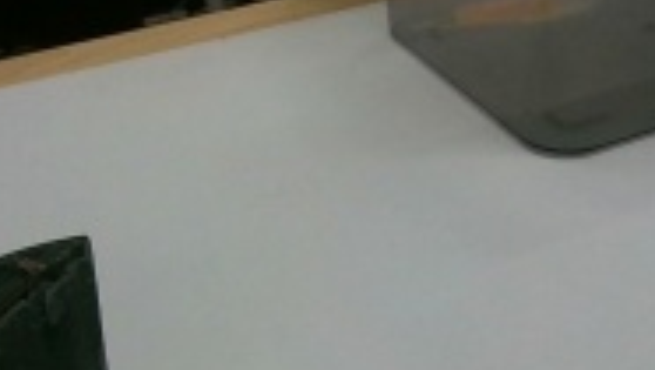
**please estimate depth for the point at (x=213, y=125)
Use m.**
0.346

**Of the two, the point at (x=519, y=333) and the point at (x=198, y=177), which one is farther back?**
point at (x=198, y=177)

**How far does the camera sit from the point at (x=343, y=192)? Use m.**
0.289

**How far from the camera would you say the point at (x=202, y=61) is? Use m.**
0.407

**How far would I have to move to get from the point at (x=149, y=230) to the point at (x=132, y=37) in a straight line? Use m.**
0.248

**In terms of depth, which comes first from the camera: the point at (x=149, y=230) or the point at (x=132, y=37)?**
point at (x=149, y=230)

